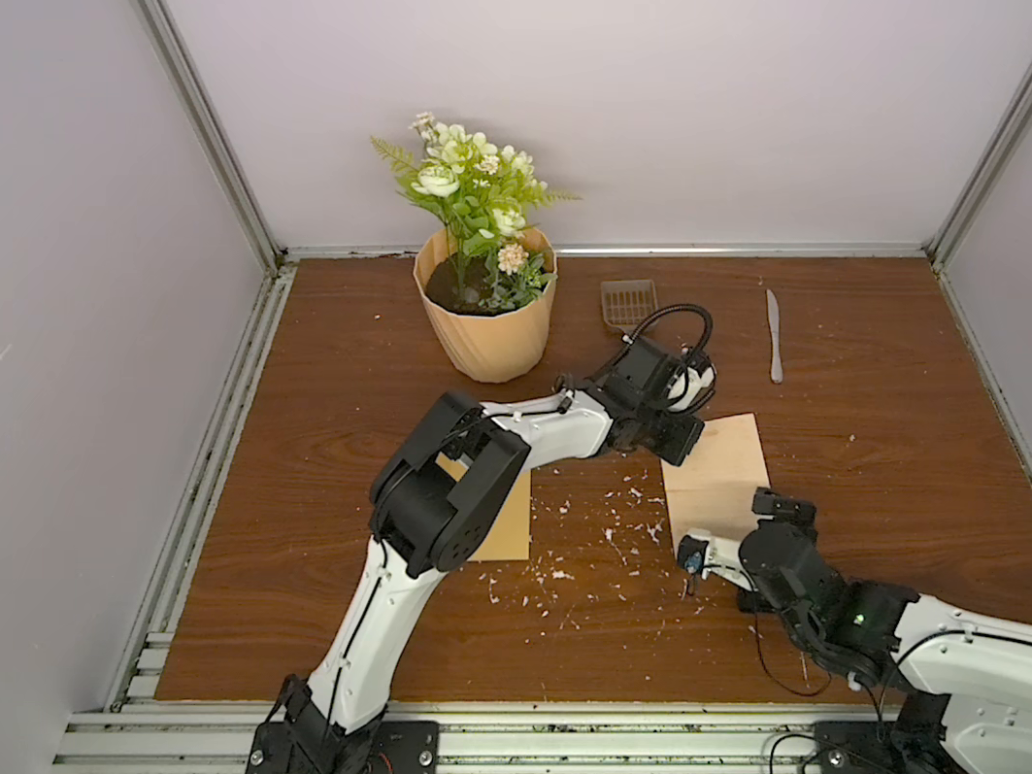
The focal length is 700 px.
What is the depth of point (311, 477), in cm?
98.8
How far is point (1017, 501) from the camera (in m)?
0.938
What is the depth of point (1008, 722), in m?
0.588
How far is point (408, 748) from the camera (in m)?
0.755
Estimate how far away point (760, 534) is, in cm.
68.7
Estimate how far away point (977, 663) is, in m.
0.535
